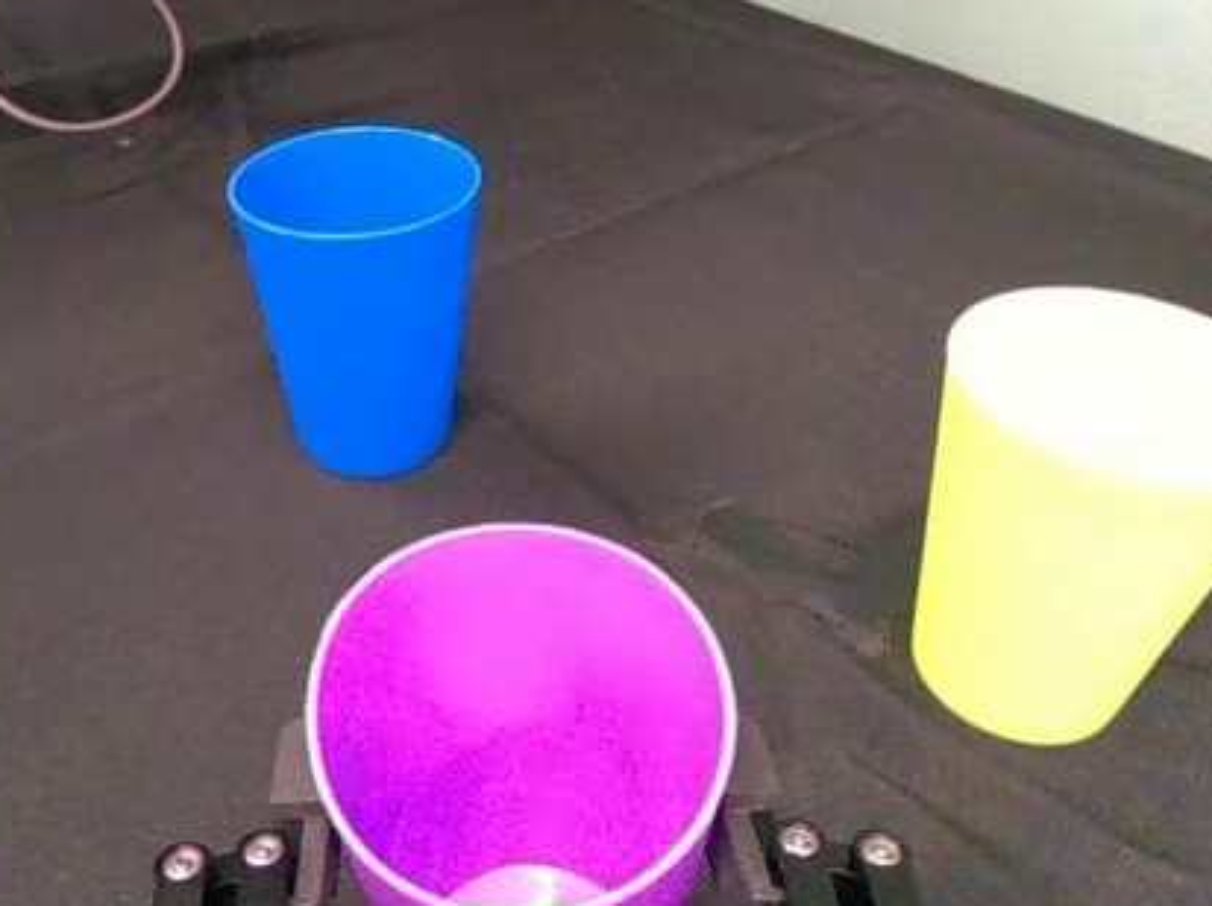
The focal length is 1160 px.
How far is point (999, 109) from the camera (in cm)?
51.2
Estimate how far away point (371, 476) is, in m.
0.322
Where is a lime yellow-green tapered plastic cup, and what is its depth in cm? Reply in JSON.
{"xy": [1143, 479], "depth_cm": 19.0}
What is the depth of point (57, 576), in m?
0.295
